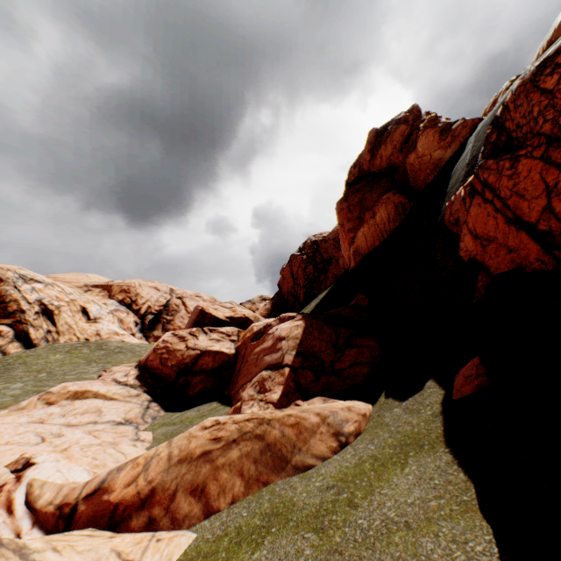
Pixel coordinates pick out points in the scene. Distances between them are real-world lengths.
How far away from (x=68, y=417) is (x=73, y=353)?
21824 millimetres

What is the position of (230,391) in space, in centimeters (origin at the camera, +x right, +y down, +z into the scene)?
(-271, 606, 1534)

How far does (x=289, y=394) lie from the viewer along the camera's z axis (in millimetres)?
10445

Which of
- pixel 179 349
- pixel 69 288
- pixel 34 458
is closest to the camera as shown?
pixel 34 458

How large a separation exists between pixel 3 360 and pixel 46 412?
72.1 feet

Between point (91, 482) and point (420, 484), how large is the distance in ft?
23.5

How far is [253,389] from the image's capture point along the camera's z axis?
11641 millimetres

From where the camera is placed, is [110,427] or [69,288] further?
[69,288]

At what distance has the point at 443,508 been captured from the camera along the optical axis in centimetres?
426

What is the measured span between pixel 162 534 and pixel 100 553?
1.36 metres

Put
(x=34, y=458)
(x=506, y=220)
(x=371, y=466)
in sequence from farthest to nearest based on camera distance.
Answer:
(x=34, y=458) > (x=506, y=220) > (x=371, y=466)

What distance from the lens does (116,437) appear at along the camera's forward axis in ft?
37.8

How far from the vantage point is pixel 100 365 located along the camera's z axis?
25.2 metres

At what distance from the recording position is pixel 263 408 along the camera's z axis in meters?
10.1

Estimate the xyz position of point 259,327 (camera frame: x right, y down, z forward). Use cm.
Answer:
(-128, 292, 1745)

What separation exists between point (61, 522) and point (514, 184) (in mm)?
12261

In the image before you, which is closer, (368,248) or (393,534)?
(393,534)

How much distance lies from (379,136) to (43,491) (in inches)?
1019

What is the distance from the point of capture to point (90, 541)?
507 cm

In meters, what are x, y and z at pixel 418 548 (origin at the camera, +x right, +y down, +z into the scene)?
(1.88, 3.64, 3.82)

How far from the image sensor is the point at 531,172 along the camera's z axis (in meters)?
5.89

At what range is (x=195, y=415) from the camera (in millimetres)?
13562

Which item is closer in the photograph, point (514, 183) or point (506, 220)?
point (514, 183)
